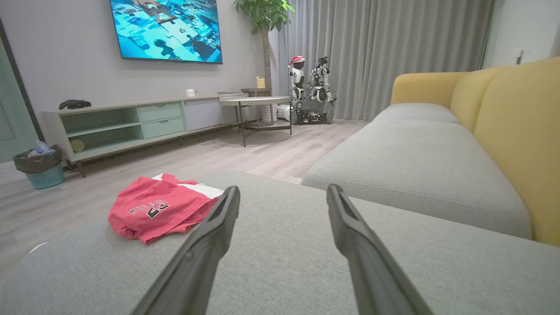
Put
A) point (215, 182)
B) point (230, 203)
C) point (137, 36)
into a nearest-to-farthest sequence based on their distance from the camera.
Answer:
point (230, 203), point (215, 182), point (137, 36)

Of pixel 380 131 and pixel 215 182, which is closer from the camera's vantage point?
pixel 215 182

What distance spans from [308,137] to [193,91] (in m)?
1.401

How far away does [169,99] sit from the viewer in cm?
203.9

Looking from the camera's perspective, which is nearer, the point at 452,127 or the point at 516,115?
the point at 516,115

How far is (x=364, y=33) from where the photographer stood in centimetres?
315.7

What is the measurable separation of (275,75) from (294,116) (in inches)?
42.81

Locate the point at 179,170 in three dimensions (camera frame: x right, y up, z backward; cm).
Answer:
(-79.7, 3.7, -170.4)

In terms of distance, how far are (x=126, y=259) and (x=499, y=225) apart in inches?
27.75

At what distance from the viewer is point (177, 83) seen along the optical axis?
2.393m

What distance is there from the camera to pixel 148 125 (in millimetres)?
1948

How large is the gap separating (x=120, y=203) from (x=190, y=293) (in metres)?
0.441

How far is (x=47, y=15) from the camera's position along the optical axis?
1408 mm

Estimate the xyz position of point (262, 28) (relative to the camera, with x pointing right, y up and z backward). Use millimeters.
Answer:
(-262, 2189, -3187)

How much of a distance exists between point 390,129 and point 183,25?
2.398m

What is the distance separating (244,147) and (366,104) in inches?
91.80

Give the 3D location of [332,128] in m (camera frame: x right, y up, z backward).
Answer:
(0.724, 0.640, -2.982)

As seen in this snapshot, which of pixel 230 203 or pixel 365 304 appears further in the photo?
pixel 230 203

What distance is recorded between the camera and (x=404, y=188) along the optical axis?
542 millimetres

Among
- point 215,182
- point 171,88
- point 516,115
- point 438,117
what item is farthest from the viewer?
point 171,88

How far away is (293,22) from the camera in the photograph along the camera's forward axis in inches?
143.85

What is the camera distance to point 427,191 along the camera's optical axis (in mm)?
519

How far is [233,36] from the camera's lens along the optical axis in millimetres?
2956
